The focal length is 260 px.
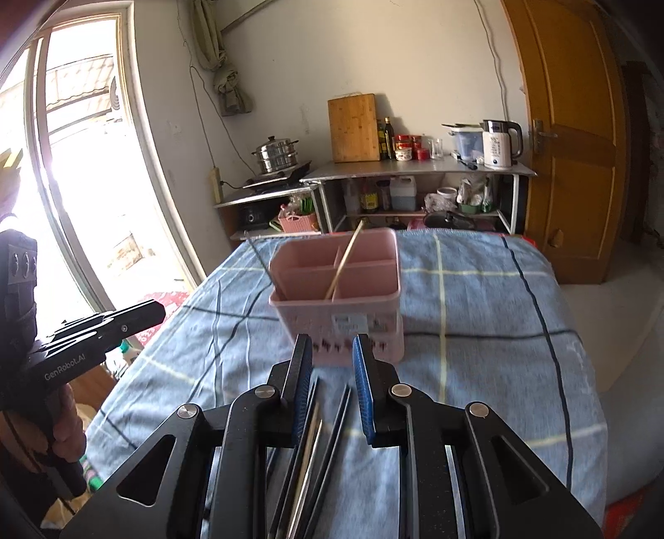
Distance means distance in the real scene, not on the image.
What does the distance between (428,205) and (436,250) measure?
1.06 m

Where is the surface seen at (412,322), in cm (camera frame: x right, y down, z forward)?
(11.9, 6.4, 35.4)

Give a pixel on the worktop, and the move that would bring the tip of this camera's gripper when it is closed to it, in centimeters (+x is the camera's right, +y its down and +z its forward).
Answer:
(477, 332), offset (20.3, 3.8, 17.6)

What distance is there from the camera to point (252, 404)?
0.07 meters

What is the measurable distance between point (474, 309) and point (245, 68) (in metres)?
2.02

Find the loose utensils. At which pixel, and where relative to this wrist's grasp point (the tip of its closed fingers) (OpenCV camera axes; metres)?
(309, 448), offset (-0.023, 0.147, 0.102)

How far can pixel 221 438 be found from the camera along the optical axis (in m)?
0.06

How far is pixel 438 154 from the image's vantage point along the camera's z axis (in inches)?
49.75

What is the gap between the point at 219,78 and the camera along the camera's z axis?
49.04 inches

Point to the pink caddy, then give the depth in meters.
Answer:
[336, 286], 0.298 meters

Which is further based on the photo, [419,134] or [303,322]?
[419,134]

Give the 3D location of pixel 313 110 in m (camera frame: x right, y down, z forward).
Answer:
(-0.109, -1.112, 1.430)

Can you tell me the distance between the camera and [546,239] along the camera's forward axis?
1065 millimetres

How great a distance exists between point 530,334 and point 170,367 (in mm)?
573

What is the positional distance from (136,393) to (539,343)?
2.105 ft

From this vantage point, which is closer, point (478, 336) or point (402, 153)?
point (478, 336)

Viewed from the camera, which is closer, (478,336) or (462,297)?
(478,336)

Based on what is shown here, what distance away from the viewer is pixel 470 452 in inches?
2.01

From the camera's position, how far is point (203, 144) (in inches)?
52.07

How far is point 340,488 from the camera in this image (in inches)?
7.40
